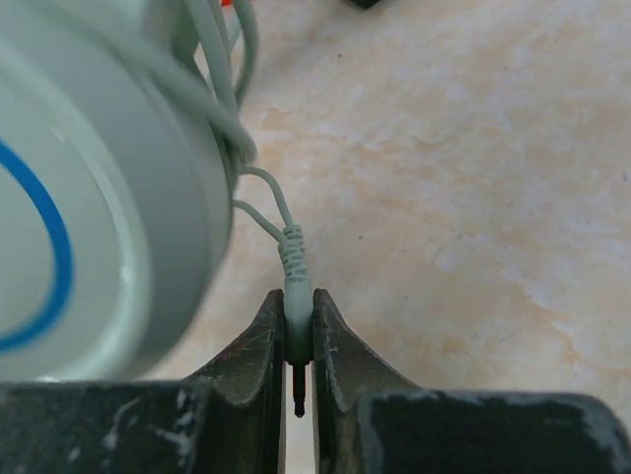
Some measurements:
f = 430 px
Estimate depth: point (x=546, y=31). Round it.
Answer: The scene depth at point (x=546, y=31) is 34 centimeters.
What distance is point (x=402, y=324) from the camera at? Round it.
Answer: From where the picture was taken, point (x=402, y=324) is about 27 centimeters away.
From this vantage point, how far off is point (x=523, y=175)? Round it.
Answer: Relative to the camera, point (x=523, y=175) sits at a depth of 29 centimeters.
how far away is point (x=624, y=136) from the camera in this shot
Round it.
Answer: Measured from the camera, point (x=624, y=136) is 28 centimeters away.
